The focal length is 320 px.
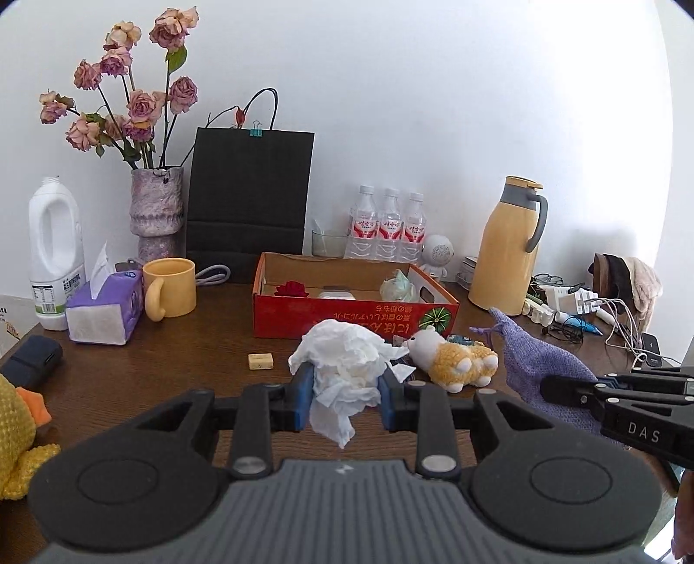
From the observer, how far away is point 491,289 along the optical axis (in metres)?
0.676

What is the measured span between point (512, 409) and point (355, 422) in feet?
0.894

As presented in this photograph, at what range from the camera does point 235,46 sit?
57.4 centimetres

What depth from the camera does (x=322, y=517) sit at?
0.045m

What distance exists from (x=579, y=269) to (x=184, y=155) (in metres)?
1.293

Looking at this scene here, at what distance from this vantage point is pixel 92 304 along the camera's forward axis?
13.49 inches

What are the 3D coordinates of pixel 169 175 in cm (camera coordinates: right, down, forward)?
(-36.3, -23.7, 57.1)

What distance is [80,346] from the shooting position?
1.152ft

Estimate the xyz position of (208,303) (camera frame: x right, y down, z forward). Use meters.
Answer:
(-0.248, 0.023, 0.553)

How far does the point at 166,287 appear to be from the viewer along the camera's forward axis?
1.507 feet

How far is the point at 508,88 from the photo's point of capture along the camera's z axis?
69.8 cm

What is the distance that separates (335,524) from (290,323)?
432 mm

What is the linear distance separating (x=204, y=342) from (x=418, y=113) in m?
0.697

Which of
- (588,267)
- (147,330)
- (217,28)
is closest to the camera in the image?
(147,330)

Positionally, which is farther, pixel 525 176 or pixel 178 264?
pixel 525 176

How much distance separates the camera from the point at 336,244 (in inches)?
28.69

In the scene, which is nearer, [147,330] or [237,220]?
[147,330]

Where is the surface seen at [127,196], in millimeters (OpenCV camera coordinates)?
(-542, -234, 651)

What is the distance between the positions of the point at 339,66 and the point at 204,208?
17.91 inches

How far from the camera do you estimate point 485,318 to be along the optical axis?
653 millimetres

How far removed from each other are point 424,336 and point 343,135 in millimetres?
515

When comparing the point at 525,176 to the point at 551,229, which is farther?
the point at 551,229

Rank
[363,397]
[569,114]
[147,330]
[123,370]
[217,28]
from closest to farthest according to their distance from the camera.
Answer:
1. [363,397]
2. [123,370]
3. [147,330]
4. [217,28]
5. [569,114]
